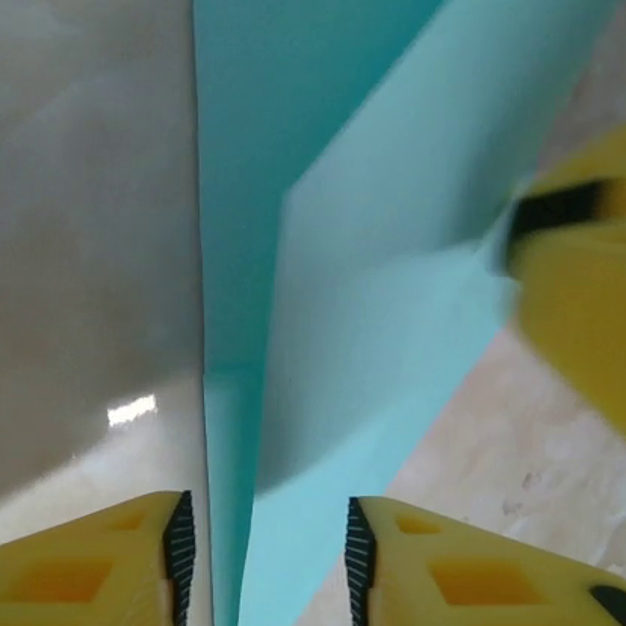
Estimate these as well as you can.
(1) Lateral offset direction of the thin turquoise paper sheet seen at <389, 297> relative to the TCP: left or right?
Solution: Right
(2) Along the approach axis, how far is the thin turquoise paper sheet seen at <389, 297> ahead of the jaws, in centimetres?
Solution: 5.0 cm
